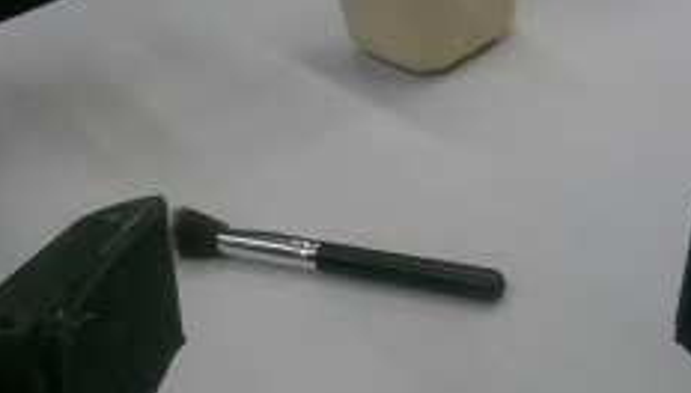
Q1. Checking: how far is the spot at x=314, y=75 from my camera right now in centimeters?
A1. 39.3 centimetres

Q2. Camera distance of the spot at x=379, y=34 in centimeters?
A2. 36.7 centimetres

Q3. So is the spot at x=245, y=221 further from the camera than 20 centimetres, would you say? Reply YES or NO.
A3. YES

